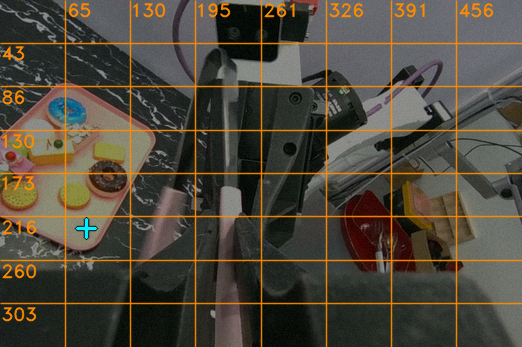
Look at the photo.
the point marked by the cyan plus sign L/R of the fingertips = Left
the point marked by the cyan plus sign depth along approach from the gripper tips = 18.2 centimeters
